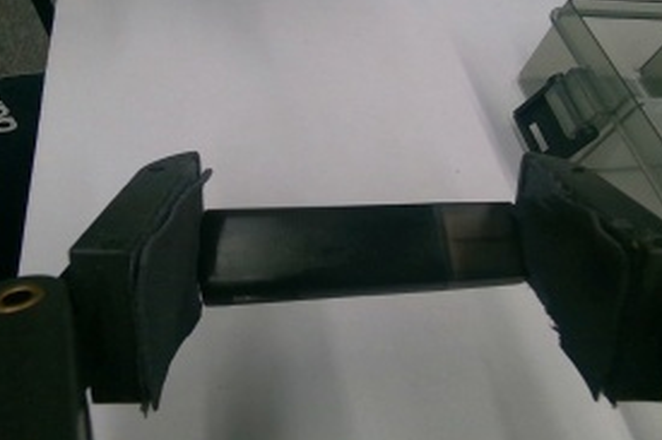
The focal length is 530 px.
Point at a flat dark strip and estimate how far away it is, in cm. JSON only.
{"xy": [355, 251], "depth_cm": 8.5}
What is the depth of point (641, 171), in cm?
15.9
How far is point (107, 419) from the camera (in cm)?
11.0
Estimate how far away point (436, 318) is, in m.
0.153
